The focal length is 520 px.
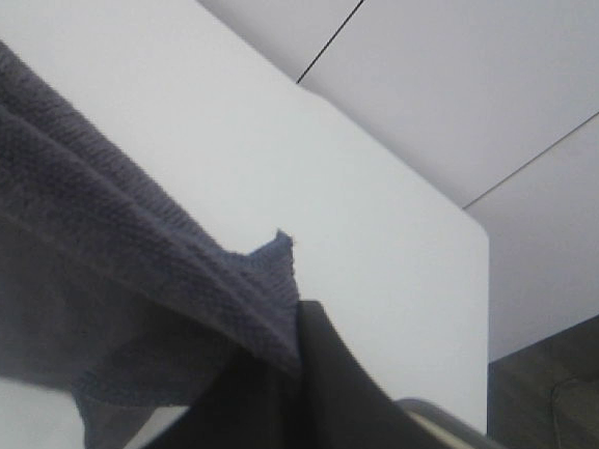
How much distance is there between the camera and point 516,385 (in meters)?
1.991

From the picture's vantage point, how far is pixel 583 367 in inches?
92.14

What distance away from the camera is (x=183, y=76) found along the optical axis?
0.693 metres

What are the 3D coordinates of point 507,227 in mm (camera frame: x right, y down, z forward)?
(335, 5, 854)

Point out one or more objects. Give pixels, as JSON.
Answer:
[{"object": "towel", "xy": [89, 244]}]

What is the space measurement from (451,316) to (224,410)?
0.698m

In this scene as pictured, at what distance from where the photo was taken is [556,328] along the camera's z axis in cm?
92.8

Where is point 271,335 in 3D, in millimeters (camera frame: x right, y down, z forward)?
(-5, 21, 98)

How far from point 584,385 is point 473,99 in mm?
1988

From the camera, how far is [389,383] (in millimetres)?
593

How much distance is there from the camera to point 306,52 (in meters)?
0.805

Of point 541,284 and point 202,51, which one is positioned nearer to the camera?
point 202,51

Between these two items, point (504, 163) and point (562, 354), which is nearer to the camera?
point (504, 163)

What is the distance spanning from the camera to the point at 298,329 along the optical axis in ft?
0.339

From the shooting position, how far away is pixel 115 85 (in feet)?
2.000

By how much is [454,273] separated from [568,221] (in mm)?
189

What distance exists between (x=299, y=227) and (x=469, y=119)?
1.040ft

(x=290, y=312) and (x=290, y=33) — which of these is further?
(x=290, y=33)
